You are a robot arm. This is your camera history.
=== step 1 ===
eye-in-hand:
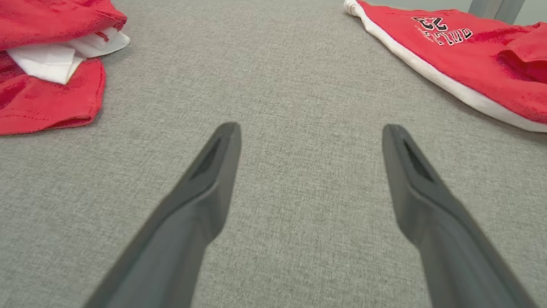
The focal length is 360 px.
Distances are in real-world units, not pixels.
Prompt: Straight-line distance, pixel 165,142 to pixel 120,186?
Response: 3.9 centimeters

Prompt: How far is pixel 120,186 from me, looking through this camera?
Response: 21.3 centimeters

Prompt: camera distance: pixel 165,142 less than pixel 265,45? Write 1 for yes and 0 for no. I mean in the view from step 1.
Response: 1

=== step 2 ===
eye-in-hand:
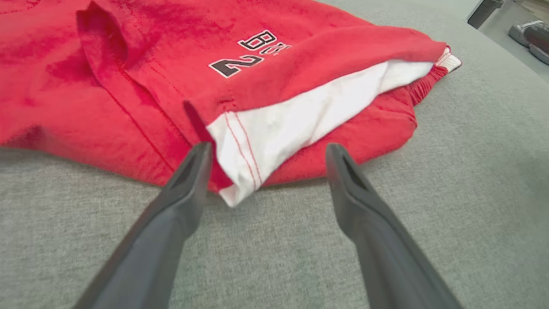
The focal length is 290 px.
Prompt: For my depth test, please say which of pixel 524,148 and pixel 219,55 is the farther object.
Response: pixel 524,148

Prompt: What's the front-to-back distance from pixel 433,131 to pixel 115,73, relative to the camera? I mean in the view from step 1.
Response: 4.1 centimeters

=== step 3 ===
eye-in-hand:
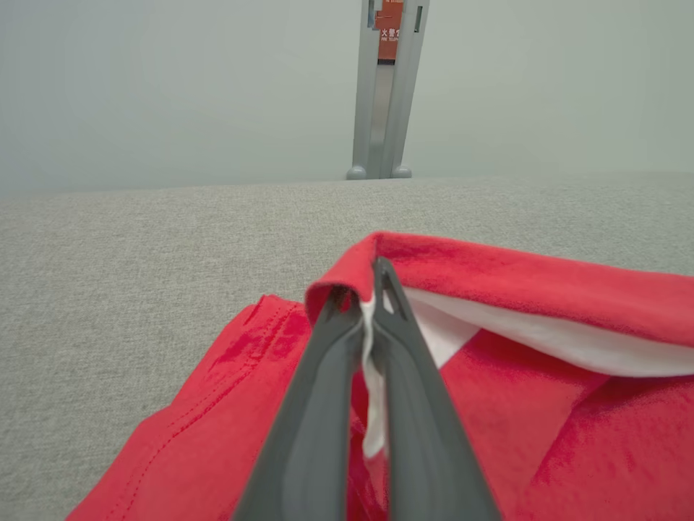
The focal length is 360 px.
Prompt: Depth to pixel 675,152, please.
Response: 81.0 centimeters

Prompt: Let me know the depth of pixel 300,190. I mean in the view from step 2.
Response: 15.3 centimeters

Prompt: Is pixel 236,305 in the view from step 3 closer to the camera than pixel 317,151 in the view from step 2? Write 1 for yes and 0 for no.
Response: 0

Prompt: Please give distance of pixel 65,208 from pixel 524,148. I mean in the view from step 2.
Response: 35.5 centimeters

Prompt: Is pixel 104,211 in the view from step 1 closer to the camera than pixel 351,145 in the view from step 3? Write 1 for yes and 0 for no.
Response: 1

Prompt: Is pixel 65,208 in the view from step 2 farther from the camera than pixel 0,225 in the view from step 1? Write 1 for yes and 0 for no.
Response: 0

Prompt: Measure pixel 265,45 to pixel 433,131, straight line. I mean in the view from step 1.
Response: 16.5 centimeters

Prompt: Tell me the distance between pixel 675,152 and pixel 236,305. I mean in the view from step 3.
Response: 109.6 centimeters

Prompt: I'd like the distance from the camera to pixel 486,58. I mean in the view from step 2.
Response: 39.7 centimeters

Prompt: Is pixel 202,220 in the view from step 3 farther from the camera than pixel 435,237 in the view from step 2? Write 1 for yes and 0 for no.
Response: 1

